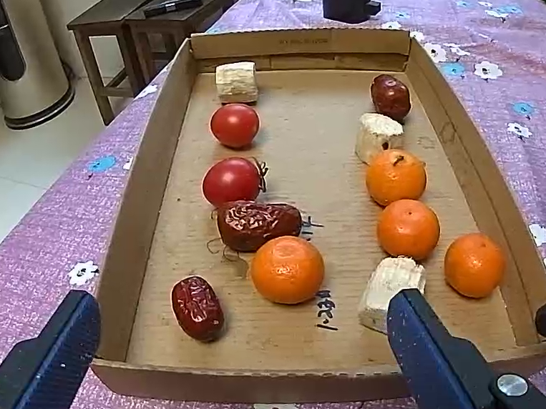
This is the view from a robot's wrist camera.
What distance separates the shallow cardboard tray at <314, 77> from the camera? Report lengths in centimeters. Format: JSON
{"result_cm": 37.8}

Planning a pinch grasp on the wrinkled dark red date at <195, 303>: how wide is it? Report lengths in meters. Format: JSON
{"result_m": 0.021}

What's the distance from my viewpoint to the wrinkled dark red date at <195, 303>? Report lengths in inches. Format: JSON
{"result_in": 7.6}

